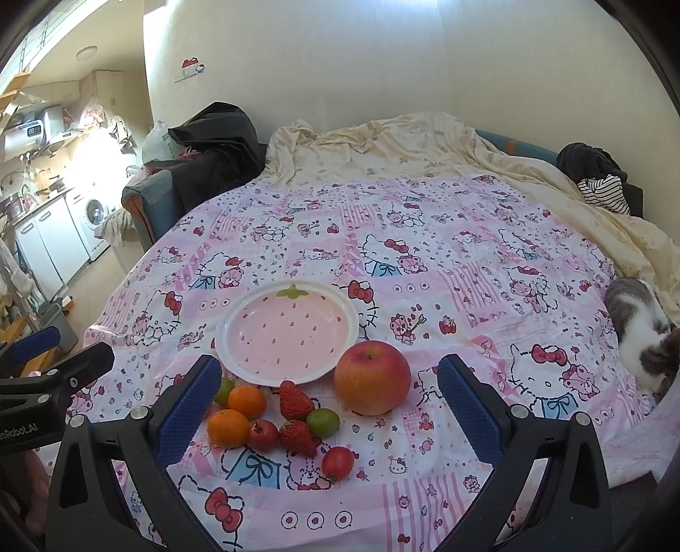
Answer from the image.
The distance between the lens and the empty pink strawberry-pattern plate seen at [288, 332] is fifteen inches.
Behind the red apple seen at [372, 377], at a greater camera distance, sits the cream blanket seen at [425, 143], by forty inches.
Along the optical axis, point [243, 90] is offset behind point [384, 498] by forty-three inches.
